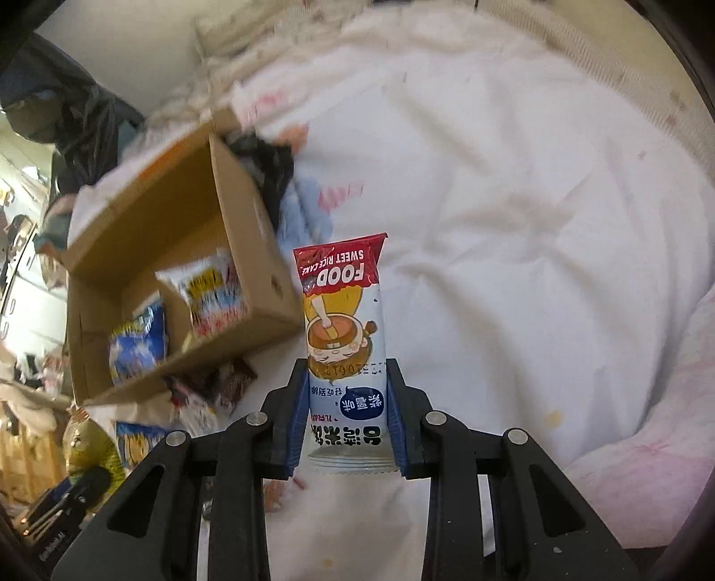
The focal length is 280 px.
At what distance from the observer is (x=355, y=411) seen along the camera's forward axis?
0.333 ft

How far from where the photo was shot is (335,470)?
0.10m

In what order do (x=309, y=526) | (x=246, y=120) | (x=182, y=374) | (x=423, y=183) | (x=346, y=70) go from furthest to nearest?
(x=246, y=120)
(x=346, y=70)
(x=423, y=183)
(x=182, y=374)
(x=309, y=526)

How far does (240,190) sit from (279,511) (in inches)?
10.85

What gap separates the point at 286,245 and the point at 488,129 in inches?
9.91

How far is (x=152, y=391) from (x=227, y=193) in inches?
9.08

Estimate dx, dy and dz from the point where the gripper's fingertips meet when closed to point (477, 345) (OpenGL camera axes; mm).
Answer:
(92, 3, -48)

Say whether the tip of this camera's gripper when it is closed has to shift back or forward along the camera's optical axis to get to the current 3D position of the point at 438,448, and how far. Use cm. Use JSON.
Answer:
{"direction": "back", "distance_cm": 6.2}

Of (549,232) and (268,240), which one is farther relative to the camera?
(268,240)

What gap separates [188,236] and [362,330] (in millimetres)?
309

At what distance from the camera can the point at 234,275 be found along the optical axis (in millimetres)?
229

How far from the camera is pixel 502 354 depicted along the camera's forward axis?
0.545 ft

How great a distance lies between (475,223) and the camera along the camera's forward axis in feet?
0.67

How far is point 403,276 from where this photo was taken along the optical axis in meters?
0.22

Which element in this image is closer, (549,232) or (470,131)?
(549,232)

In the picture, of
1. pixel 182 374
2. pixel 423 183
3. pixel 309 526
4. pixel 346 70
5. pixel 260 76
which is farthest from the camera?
pixel 260 76

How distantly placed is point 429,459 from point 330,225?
234 millimetres

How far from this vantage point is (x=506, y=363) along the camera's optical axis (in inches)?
6.41

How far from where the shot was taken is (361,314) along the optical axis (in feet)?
0.35

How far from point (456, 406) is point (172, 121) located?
3.566ft

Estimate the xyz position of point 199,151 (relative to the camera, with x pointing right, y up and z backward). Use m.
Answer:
(-0.143, 0.142, -0.213)

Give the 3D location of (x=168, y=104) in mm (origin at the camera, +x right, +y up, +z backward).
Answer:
(-834, 905, -843)

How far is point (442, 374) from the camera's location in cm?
18.1

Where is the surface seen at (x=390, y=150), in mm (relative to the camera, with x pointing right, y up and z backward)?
(48, 160, -267)

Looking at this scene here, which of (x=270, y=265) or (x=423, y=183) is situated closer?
(x=270, y=265)

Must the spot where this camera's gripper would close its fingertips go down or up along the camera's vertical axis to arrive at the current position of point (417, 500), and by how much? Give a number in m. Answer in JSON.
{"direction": "down", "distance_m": 0.106}

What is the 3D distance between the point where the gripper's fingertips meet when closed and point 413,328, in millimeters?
88
